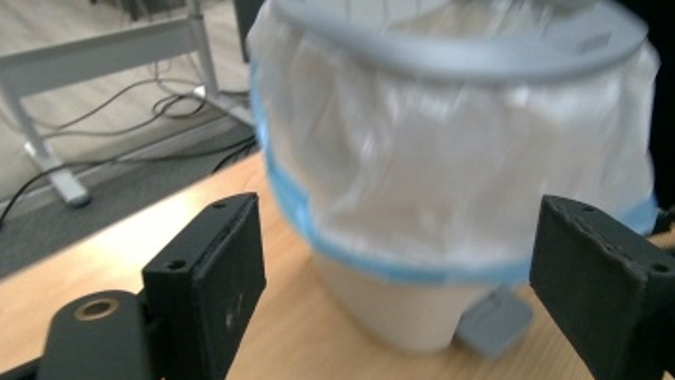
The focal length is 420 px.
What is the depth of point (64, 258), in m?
0.413
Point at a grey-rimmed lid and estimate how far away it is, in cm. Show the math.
Position in the image: (587, 41)
Opposite edges: (324, 39), (643, 41)
Size in the image = √((643 − 324)² + (41 − 39)²) = 319 px
True size ≈ 16.7 cm
Depth = focal length × true size / size in the image = 420 × 16.7 / 319 = 22.0 cm
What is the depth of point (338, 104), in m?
0.206
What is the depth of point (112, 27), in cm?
265.2
